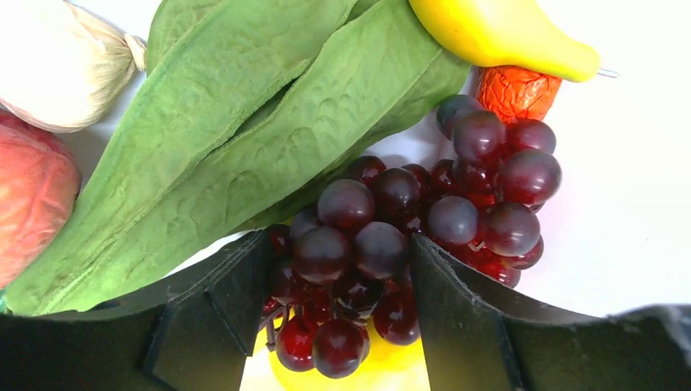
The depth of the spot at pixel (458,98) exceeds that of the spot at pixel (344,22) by 0.030 meters.
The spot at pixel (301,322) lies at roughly 0.130 meters from the camera.
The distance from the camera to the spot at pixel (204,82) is 0.112 meters.
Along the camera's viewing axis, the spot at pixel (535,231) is 0.122 meters out.
